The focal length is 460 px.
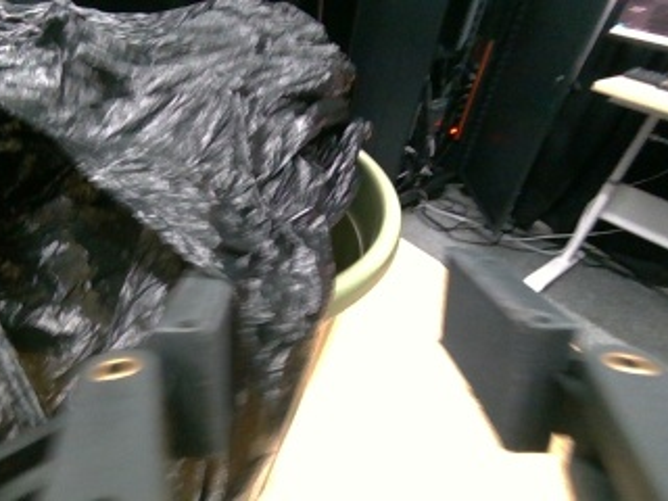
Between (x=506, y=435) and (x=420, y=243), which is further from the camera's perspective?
(x=420, y=243)

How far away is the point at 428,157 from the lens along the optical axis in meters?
1.985

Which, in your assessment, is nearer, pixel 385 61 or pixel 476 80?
pixel 385 61

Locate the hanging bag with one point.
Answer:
(105, 136)

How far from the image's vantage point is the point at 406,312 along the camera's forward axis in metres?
0.460

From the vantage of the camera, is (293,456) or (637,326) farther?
(637,326)

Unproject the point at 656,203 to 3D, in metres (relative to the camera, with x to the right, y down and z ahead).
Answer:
(1.146, -0.167, 1.675)

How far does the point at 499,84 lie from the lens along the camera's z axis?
1879 millimetres

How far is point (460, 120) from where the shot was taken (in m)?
2.059

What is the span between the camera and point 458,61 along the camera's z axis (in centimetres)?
194.1

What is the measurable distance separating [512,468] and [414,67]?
1.447 meters

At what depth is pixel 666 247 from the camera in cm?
182.3

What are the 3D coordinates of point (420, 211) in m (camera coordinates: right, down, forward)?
(0.376, -0.169, 2.015)

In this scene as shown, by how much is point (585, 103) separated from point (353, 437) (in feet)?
5.893

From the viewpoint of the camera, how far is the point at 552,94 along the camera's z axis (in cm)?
158.1

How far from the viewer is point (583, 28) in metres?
1.484

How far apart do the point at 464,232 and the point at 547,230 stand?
0.403 meters

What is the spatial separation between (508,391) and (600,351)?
0.015 m
